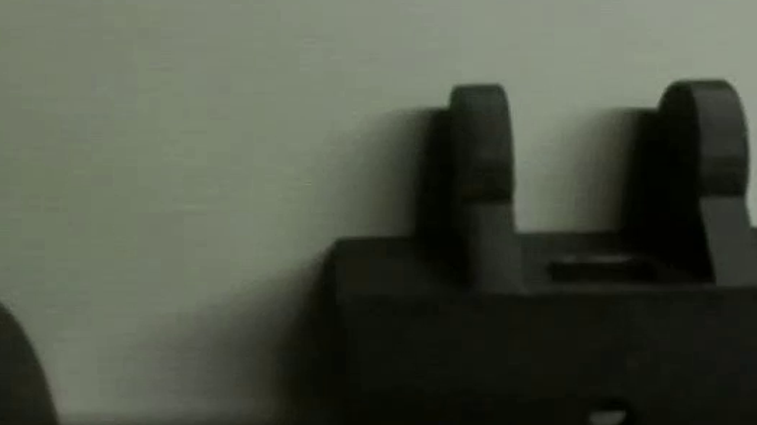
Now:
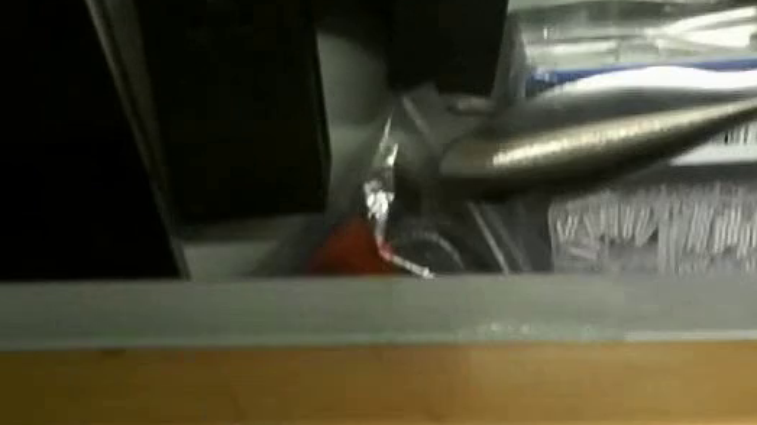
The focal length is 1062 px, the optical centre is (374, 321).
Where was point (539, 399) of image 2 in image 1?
out of view
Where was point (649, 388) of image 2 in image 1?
out of view
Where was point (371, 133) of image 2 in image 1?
out of view
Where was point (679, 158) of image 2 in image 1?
out of view
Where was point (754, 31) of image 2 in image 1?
out of view
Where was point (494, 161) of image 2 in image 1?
out of view
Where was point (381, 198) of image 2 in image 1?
out of view
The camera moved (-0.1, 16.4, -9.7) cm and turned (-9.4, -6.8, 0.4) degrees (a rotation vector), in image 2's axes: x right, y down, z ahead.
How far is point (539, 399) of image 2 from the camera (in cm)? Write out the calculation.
In image 1: out of view, so can't triangulate
Depth by eye ~ 23.3 cm
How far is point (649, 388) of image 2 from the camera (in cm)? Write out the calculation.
In image 1: out of view, so can't triangulate
Depth by eye ~ 23.6 cm
